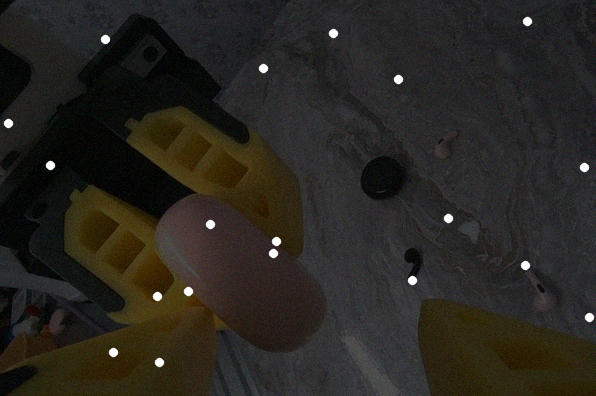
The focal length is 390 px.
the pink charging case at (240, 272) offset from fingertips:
left: 1.8 centimetres, then up: 1.1 centimetres, then forward: 0.4 centimetres
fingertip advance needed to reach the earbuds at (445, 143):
30.4 centimetres
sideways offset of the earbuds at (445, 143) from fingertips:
right: 13.5 centimetres
